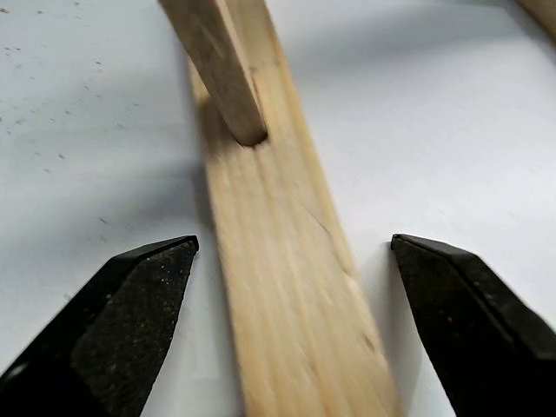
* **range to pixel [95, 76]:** 5.3 in
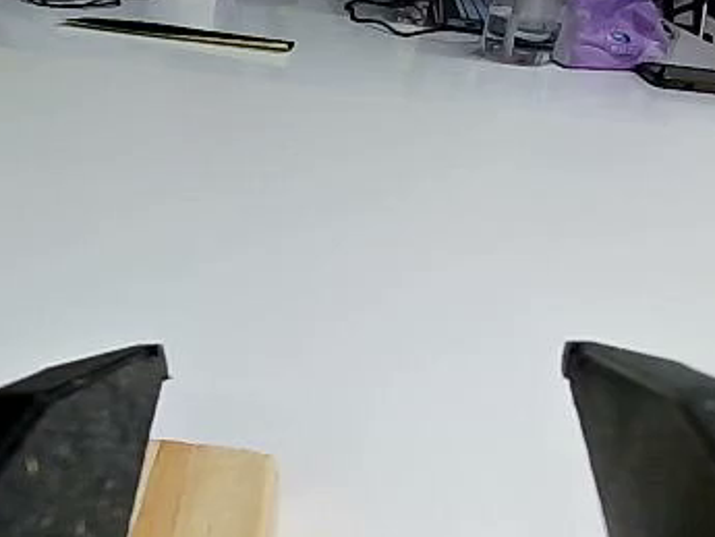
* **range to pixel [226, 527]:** 5.2 in
